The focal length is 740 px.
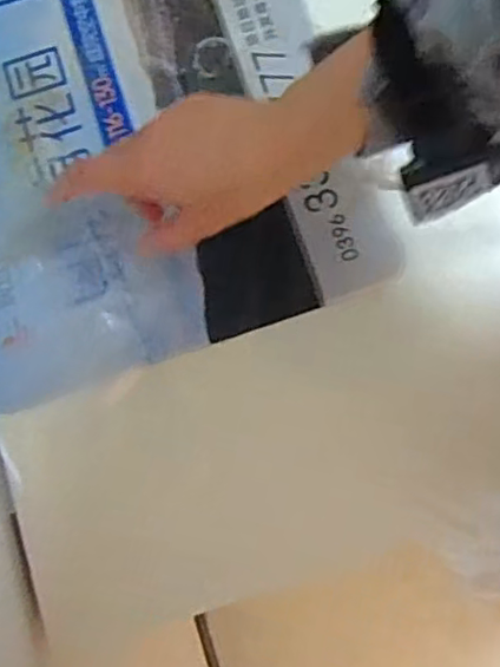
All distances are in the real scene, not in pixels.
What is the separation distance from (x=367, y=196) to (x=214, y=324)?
0.139 meters

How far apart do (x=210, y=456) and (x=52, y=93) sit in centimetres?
28.0

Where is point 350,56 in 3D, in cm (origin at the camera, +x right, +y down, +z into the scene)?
(4.9, -13.7, 35.0)

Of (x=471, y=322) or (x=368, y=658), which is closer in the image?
(x=471, y=322)

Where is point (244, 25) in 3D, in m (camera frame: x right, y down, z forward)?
(-0.004, -0.227, 0.520)

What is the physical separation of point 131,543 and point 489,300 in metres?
0.290

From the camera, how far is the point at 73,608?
0.490 m

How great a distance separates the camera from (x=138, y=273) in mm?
492

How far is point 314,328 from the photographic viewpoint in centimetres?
51.2

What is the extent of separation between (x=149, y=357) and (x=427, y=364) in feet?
0.622

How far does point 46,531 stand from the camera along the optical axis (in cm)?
49.5

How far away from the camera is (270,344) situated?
1.699ft

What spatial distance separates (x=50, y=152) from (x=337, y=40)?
23.6cm

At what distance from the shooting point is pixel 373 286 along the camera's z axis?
19.81 inches

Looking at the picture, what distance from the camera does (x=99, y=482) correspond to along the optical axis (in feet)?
1.665

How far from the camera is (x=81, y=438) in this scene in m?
0.507

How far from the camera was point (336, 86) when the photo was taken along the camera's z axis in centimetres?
35.3

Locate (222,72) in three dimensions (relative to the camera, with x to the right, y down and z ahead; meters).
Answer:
(-0.020, -0.190, 0.516)

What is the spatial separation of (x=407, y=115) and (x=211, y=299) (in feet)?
0.696
